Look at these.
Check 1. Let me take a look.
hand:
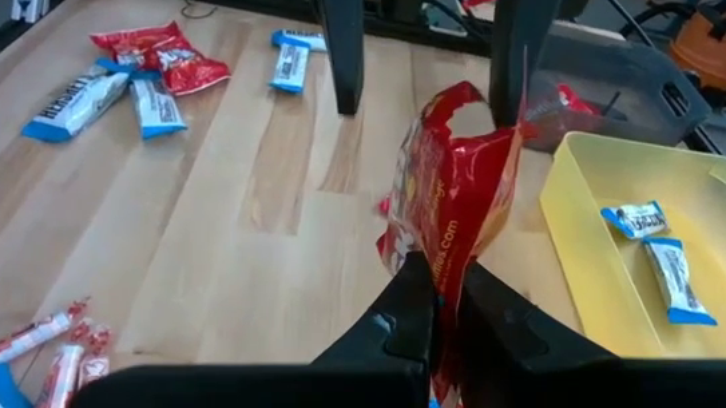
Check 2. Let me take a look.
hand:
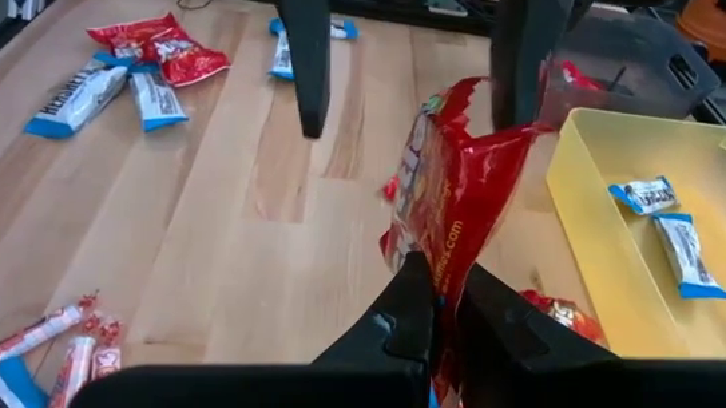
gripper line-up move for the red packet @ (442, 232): left by 0.4 cm and up by 2.1 cm
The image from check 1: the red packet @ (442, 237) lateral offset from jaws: left by 0.3 cm
